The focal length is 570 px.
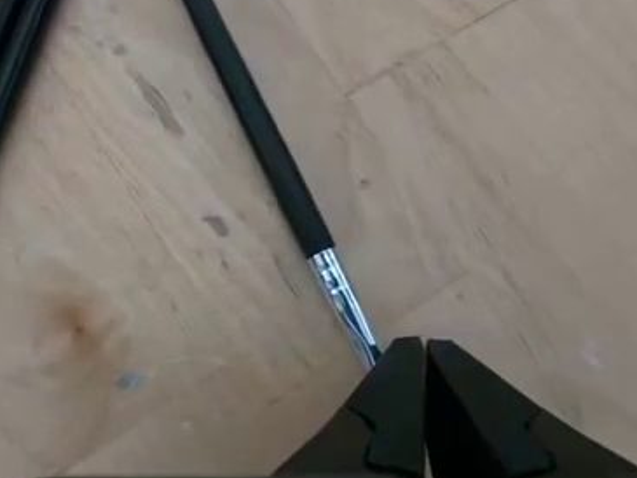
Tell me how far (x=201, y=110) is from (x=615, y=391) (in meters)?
0.099

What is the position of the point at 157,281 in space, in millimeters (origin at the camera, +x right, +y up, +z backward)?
(-30, -8, -108)

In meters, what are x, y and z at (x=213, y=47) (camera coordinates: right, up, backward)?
(-0.020, 0.038, -0.116)

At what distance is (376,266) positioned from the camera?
0.110 metres

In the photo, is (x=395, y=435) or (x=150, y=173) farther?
(x=150, y=173)

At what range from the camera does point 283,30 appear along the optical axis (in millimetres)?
120

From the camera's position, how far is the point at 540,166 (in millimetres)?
115

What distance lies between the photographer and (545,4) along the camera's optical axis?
123mm

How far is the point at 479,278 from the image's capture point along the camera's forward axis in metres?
0.110

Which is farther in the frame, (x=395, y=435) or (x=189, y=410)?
(x=189, y=410)

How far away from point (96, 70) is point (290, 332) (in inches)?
2.53

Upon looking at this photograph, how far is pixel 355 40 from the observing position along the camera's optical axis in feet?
0.393

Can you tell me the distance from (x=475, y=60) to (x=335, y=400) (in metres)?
0.076

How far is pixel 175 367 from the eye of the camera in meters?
0.105

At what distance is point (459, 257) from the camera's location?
0.363 ft

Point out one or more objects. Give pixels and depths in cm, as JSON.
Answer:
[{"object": "silver ferrule", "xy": [346, 309], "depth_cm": 10.7}]

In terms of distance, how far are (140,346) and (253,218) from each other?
0.103ft
